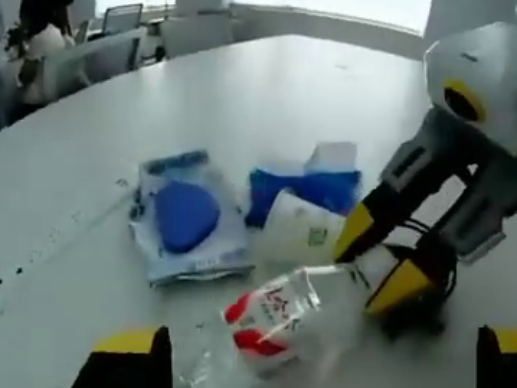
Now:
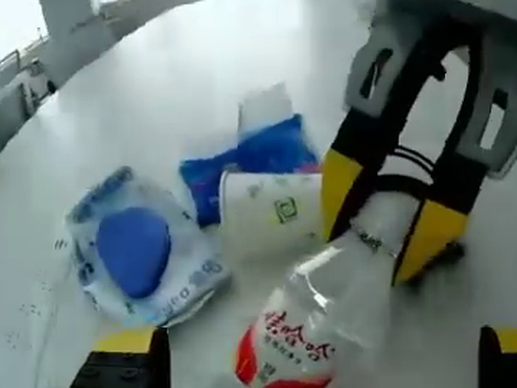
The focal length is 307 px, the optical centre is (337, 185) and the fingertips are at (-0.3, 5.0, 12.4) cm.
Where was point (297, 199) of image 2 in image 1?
[329, 232]
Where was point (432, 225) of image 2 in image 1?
[403, 279]
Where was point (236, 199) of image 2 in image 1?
[283, 214]
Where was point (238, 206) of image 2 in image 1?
[282, 219]
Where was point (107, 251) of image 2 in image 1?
[162, 206]
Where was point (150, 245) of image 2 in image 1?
[198, 218]
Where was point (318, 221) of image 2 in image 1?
[331, 250]
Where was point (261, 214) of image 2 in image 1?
[297, 232]
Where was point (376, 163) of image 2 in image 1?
[387, 225]
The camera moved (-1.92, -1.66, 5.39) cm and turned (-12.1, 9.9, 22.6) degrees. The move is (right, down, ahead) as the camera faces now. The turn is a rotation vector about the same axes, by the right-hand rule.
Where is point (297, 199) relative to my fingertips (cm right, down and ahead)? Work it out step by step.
Same point in image 1: (329, 232)
Lens distortion: small
With the camera's turn undone = (329, 232) rotated by (12.1, -9.9, -22.6) degrees = (283, 178)
Parallax in y = 178 - 199 = -21 px
Pixels from centre = 178 - 185 = -7 px
Depth = (focal length * move down - pixels from centre * move ahead) / parallax = (307 * (-1.66) - (-7) * 5.39) / (-21) = (-509.62 - (-37.73)) / (-21) = -471.89 / (-21) = 22.5 cm
Right of the camera = (x - centre x) * depth / focal length = (297 - 337) * 22.5 / 307 = -2.9 cm
Down from the camera = (y - centre y) * depth / focal length = (199 - 185) * 22.5 / 307 = 1.0 cm
From the fingertips = (right, down, depth) - fingertips = (-2.9, 1.0, 22.5) - (-0.3, 5.0, 12.4) = (-2.6, -4.0, 10.1) cm
Would closing now pinch that exact spot? no
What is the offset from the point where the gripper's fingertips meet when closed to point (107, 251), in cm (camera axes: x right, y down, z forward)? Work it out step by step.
Same point in image 1: (162, 206)
Lens distortion: too large to triangulate
Estimated depth ≈ 24.7 cm
Right of the camera ≈ -23.9 cm
Down from the camera ≈ 6.8 cm
From the fingertips = (right, down, depth) - fingertips = (-23.9, 6.8, 24.7) - (-0.3, 5.0, 12.4) = (-23.6, 1.8, 12.3) cm
Would closing now pinch that exact spot? no
